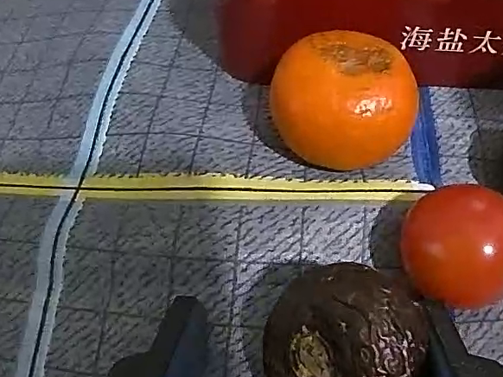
Q1. Should the camera swing right or left to carry the dark fruit at (345, 346) away from the centre of the view?
A1. left

Q2. Is it untrue that the red tomato at (460, 237) is not left of the orange at (345, 92)?
A2. no

Q3. Seen from the camera, does reaching the dark fruit at (345, 346) from its left put the hand between the red tomato at (460, 237) and the dark fruit at (345, 346)?
A3. no

